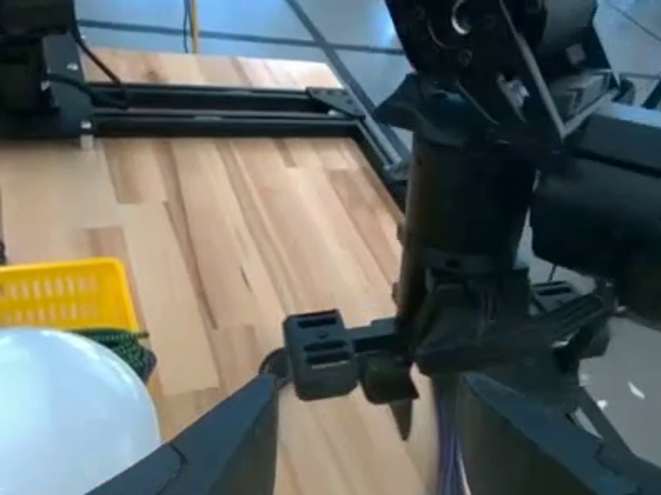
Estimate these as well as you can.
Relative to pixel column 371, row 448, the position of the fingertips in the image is higher.
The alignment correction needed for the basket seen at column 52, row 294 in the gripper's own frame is 19.7 centimetres left and 7.0 centimetres down.
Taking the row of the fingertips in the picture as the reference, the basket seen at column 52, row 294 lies above it.
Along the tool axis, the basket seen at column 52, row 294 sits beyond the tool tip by 25.4 centimetres.
